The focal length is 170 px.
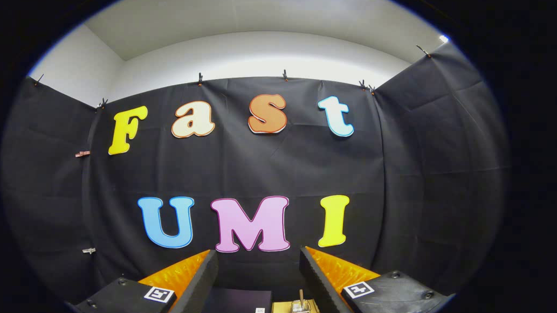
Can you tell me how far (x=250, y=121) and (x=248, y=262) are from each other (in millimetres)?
746

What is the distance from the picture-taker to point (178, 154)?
27.60 inches

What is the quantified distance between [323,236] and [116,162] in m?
1.174

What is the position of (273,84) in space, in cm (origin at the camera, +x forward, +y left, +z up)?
(83.1, 1.8, 42.8)

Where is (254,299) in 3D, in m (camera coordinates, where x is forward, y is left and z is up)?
(0.411, 0.065, -0.595)

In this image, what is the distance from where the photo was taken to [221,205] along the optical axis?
0.683 m

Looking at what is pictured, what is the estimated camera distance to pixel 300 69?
3.265ft

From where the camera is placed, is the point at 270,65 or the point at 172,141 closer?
the point at 172,141

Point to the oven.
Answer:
(237, 312)

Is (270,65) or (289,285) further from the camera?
(270,65)

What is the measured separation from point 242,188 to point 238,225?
7.54 inches

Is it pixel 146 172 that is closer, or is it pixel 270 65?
pixel 146 172

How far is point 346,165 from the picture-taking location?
0.791 meters

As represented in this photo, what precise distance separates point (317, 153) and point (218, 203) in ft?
1.668

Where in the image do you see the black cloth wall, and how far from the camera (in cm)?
(243, 175), 72.2 cm

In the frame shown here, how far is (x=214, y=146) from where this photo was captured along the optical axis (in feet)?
2.394

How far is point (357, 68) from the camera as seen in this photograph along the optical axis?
43.56 inches

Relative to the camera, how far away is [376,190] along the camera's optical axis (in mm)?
784

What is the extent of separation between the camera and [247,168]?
729 millimetres
